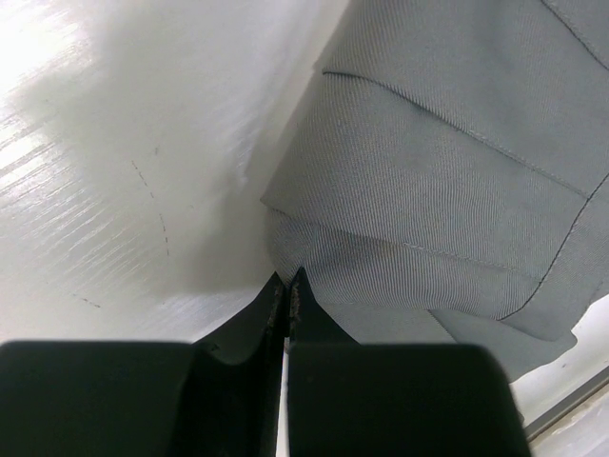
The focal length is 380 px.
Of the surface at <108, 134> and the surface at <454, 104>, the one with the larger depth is the surface at <454, 104>.
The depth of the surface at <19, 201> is 11cm.
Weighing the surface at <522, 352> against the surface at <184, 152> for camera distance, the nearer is the surface at <184, 152>.
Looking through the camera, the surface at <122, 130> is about 11cm away.
